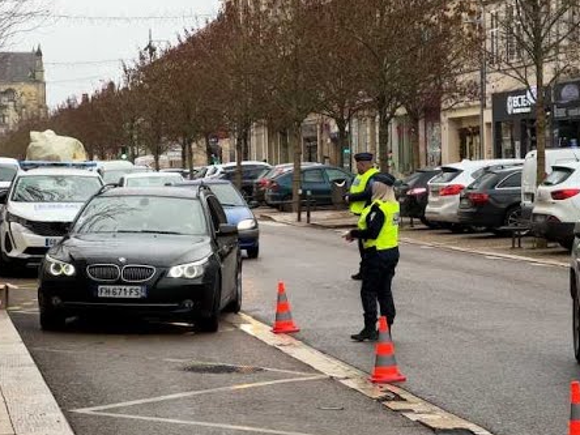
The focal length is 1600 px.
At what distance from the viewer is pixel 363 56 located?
146 ft

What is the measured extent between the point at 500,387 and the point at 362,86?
121 feet

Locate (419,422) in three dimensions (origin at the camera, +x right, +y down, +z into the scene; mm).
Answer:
(848, 1339, 10403)

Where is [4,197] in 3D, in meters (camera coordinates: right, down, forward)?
(-4.44, -0.30, 24.98)

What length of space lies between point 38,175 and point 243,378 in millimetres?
13336

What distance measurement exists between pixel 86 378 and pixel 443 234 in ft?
78.3

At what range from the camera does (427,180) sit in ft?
126

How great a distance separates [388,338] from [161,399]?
2015 mm

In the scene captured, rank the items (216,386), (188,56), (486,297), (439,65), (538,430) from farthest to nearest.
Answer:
(188,56) > (439,65) > (486,297) > (216,386) > (538,430)

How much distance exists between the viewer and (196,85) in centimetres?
7252

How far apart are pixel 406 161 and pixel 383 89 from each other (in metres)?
26.4

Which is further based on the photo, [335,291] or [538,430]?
[335,291]

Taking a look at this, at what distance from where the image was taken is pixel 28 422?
32.2ft

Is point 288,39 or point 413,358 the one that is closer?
point 413,358

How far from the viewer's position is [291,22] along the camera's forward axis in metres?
49.9

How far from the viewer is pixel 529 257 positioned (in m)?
26.9

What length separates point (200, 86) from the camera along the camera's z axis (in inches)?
2808

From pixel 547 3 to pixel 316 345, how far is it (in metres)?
17.8

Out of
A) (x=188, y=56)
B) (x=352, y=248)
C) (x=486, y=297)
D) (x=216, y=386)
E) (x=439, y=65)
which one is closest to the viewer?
(x=216, y=386)

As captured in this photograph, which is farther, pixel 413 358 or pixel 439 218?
pixel 439 218

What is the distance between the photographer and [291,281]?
22.5 meters

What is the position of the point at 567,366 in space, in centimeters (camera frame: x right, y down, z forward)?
(227, 122, 1302)

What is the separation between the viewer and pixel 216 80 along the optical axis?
67.1m
